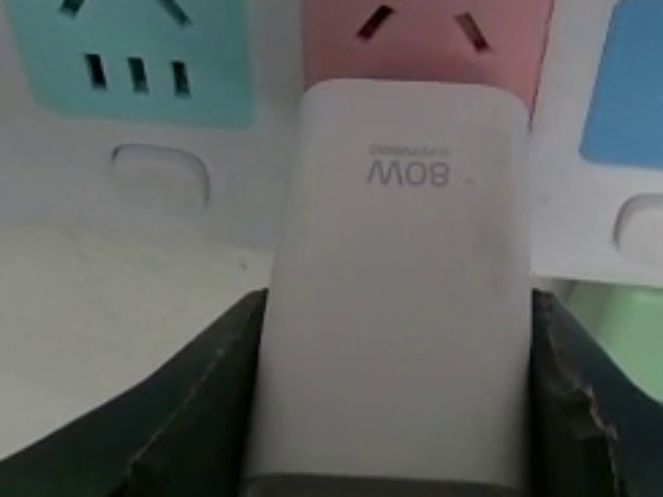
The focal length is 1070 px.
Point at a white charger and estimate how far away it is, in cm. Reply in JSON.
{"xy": [387, 449], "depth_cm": 11.4}
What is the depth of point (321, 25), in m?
0.146
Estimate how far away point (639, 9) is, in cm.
14.0
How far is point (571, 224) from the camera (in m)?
0.175
